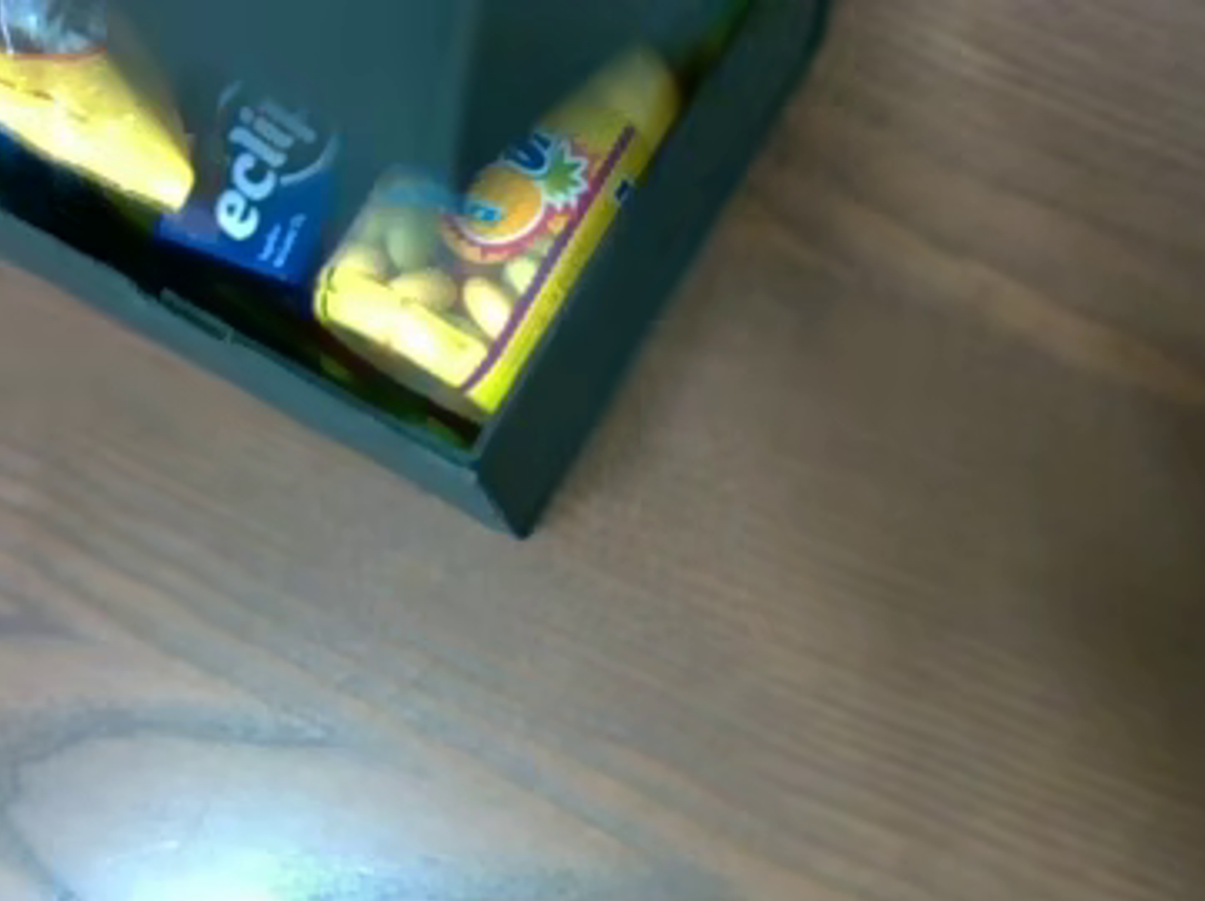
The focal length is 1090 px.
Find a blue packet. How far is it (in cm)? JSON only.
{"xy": [255, 215], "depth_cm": 25.4}
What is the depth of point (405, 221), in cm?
24.0
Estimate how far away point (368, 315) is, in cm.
23.9
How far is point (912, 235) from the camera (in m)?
0.33
